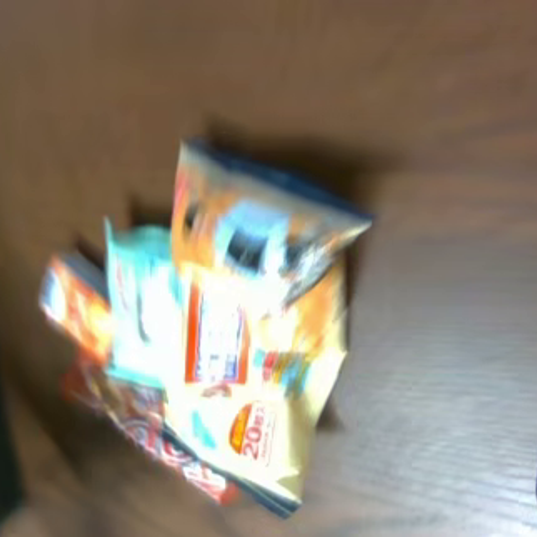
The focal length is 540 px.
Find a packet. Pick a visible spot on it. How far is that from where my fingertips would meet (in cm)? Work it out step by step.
Where the fingertips would meet: at (245, 496), depth ≈ 9.5 cm
Packet: at (264, 227), depth ≈ 28.9 cm
Forward = object depth − fingertip depth = 28.9 − 9.5 = 19.4 cm
Right of the fingertips ≈ 0.9 cm
Down from the fingertips ≈ -7.2 cm
Total distance = √(forward² + right² + down²) = √(19.4² + 0.9² + (-7.2)²) = 20.7 cm
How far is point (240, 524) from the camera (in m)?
0.431
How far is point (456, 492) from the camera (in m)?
0.332
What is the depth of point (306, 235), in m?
0.278
